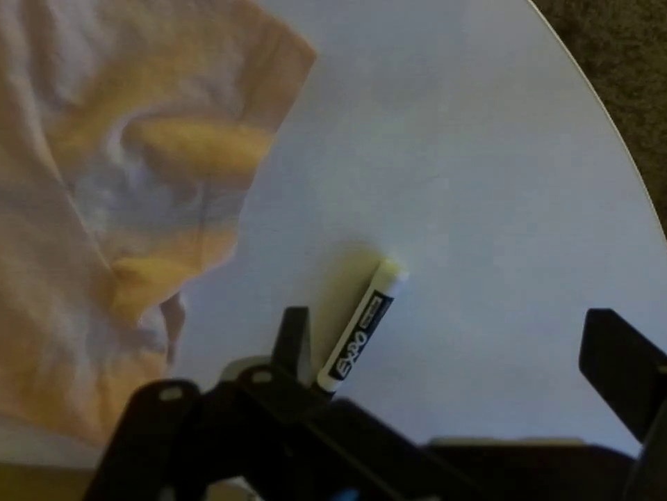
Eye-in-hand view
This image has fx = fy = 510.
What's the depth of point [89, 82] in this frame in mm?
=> 255 millimeters
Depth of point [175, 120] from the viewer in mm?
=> 268 millimeters
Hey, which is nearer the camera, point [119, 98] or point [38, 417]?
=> Point [119, 98]
